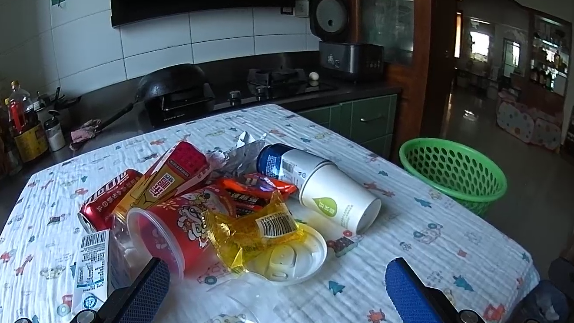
Operator: Which way should the red box at (x=176, y=173) slide to get farther from the centre of the photo, left or right?
Robot: left
Operator: After swapping the red plastic cup at (x=171, y=230) with the white lid, is the red plastic cup at (x=171, y=230) on the right or left side of the white lid, as seen by the camera?
Robot: right
Operator: Does `assert z(the white lid) <= z(the wok)` pass, with z the distance along the camera's optical axis?
Robot: yes
